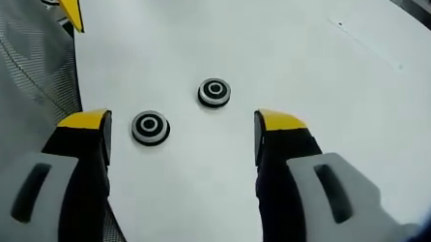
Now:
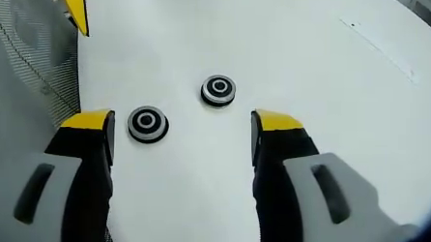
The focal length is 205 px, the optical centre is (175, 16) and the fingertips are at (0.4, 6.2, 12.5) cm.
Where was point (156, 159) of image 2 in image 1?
[158, 161]
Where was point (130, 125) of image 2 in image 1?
[134, 129]
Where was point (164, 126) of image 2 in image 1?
[166, 129]
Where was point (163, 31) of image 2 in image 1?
[157, 36]
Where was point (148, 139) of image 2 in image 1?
[151, 142]
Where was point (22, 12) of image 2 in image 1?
[19, 24]
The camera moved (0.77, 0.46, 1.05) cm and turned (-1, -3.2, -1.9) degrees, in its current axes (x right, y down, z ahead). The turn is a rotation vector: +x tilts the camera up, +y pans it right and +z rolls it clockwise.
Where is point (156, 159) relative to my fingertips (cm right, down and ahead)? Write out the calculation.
Same point in image 1: (158, 161)
Lens distortion: too large to triangulate
Depth by eye ≈ 17.7 cm
Right of the camera ≈ -2.1 cm
Down from the camera ≈ 15.0 cm
Offset = (right, down, depth) − fingertips = (-2.1, 15.0, 17.7) − (0.4, 6.2, 12.5) = (-2.5, 8.8, 5.2) cm
Between the fingers? no
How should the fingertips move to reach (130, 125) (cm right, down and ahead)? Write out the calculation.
Same point in image 1: (134, 129)
Lens distortion: too large to triangulate
Depth by eye ≈ 19.5 cm
Right of the camera ≈ -4.8 cm
Down from the camera ≈ 11.7 cm
Offset = (right, down, depth) − fingertips = (-4.8, 11.7, 19.5) − (0.4, 6.2, 12.5) = (-5.2, 5.5, 7.0) cm
Between the fingers? no
